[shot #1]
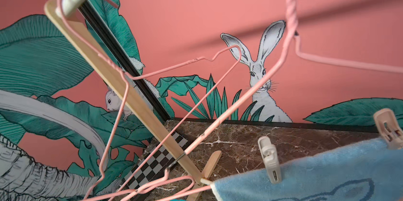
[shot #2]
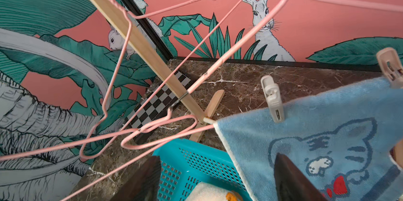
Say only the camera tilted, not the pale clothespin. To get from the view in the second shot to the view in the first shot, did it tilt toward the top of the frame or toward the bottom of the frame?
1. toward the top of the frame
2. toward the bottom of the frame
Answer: 1
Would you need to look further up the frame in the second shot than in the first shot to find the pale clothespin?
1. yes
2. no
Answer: 1
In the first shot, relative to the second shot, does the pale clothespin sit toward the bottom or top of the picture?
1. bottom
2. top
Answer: 1
